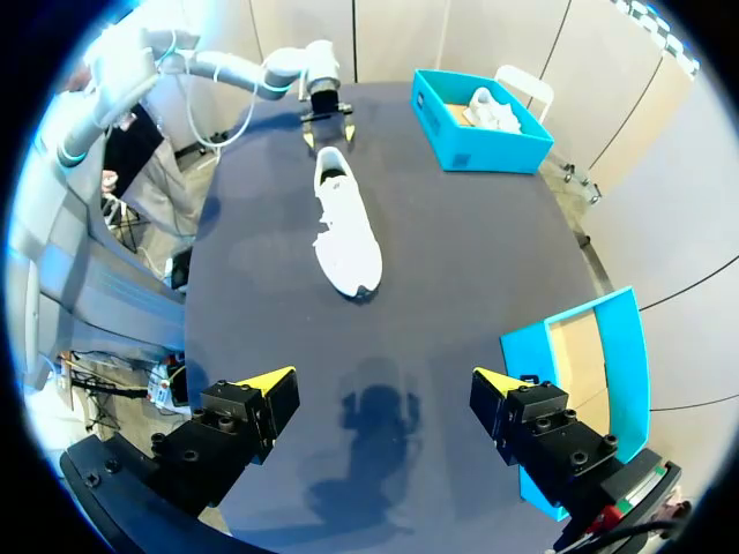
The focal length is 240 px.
Which lies at a shorter distance from the camera: the spot at column 520, row 401 or the spot at column 348, row 362? Answer: spot at column 520, row 401
Which lies at a shorter distance from the camera: the spot at column 449, row 331 or the spot at column 493, row 382? Answer: spot at column 493, row 382
Which lies at a shorter distance from the camera: the spot at column 351, row 142 or the spot at column 513, row 284? Answer: spot at column 513, row 284
Q: distance between the spot at column 513, row 284 and the spot at column 493, row 382, in mm? Number only. Answer: 416
I need to know: is the spot at column 277, row 242 over 1000 millimetres from the camera? (yes/no) Answer: no
Based on this photo, what's the distance between the spot at column 348, row 362 and the spot at column 351, row 142, in mm? Number only. Answer: 550
